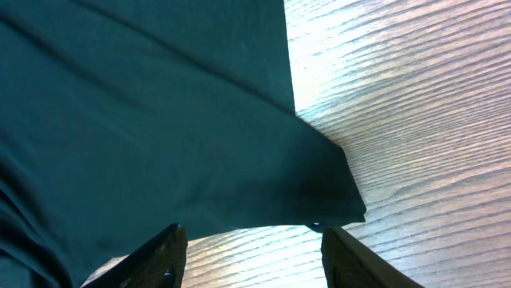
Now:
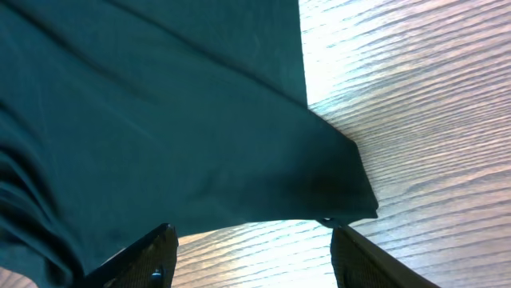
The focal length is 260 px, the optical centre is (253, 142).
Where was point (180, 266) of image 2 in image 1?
hidden
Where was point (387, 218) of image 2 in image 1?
[375, 221]
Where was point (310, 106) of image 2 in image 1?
[297, 113]
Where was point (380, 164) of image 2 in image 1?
[367, 169]
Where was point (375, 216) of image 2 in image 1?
[363, 220]
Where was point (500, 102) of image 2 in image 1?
[478, 107]
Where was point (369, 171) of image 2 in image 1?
[356, 176]
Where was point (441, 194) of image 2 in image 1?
[426, 197]
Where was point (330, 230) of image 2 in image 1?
[320, 234]
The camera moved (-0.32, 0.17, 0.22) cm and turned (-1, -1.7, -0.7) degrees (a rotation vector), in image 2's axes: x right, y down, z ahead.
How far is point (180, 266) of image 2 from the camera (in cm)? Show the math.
Same point in image 1: hidden, so can't triangulate
Depth ~ 30.1 cm
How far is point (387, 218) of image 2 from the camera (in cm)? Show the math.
Same point in image 1: (375, 221)
Lens distortion: small
Corrected for the turn = (375, 221) rotated by (1, 1.7, 0.7) degrees = (383, 219)
Disparity in x = 383 - 387 = -4 px, too small to triangulate
Depth ~ 23.2 cm
